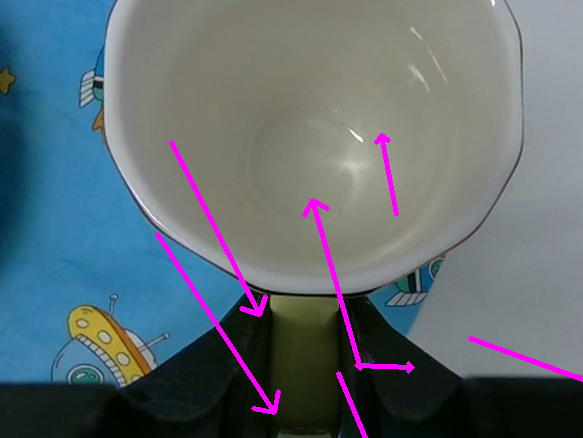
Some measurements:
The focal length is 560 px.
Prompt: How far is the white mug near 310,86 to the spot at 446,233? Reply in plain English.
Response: About 2.4 inches, straight-line.

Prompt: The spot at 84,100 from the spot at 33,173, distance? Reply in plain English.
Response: approx 1.5 inches

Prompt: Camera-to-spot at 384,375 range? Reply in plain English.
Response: Its depth is about 3.2 inches.

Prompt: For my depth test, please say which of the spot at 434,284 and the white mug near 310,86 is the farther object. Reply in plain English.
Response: The spot at 434,284 sits farther back.

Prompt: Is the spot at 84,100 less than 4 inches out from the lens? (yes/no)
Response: no

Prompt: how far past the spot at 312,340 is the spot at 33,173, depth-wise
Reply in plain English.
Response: Around 4.8 inches deeper.

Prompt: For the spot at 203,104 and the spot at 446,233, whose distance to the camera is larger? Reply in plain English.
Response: The spot at 203,104.

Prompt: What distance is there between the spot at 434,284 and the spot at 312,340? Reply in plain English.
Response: Close to 5.1 inches.

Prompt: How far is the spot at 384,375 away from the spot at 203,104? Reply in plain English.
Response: It's about 3.1 inches.

